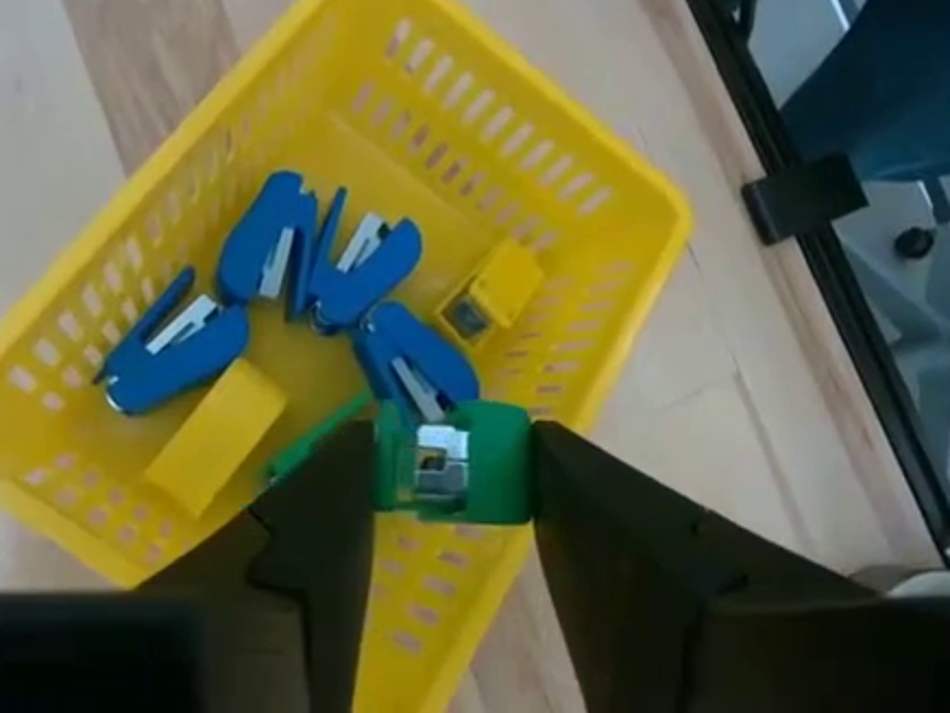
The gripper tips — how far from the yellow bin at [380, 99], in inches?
5.2 in
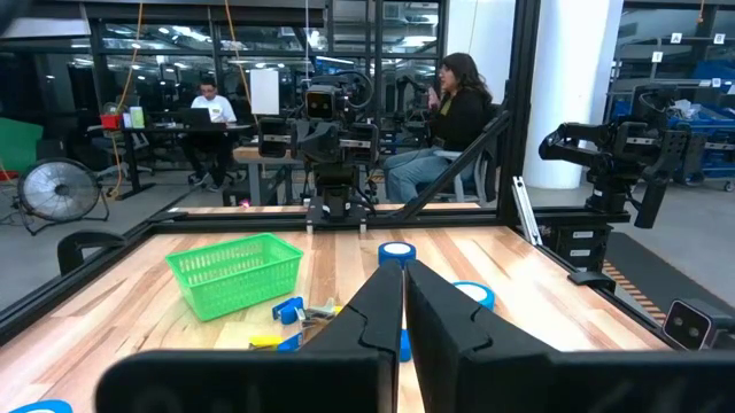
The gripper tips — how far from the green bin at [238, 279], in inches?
15.1 in
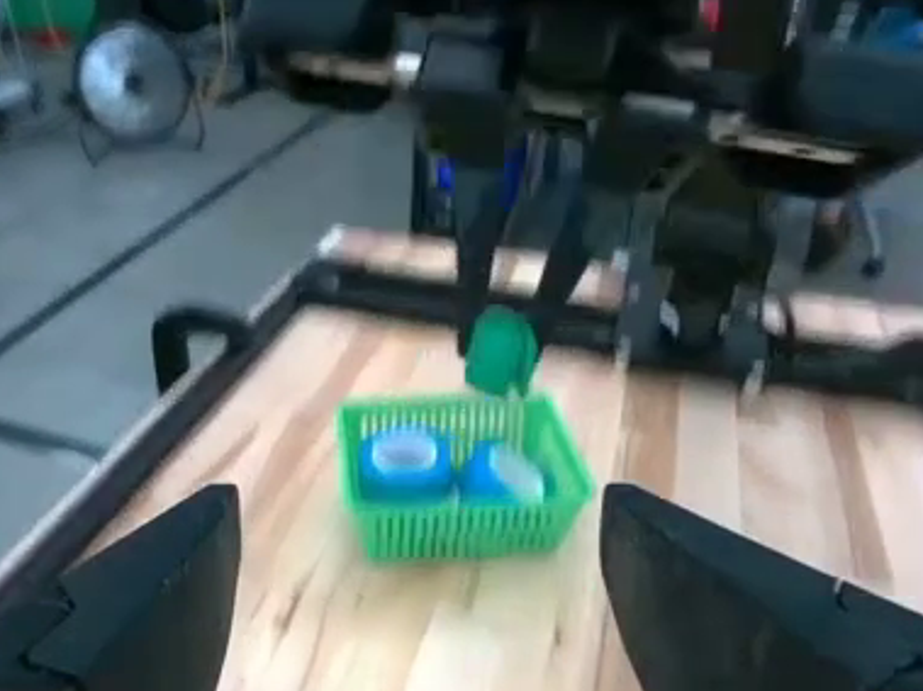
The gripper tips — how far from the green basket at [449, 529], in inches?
15.2 in
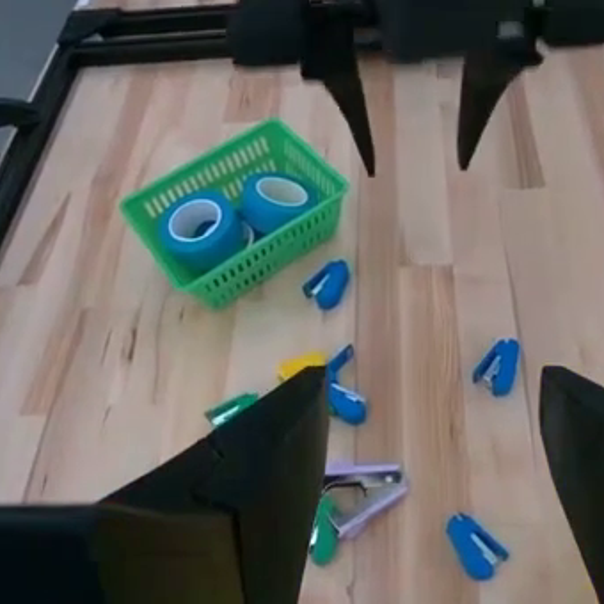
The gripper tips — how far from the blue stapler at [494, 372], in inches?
12.1 in
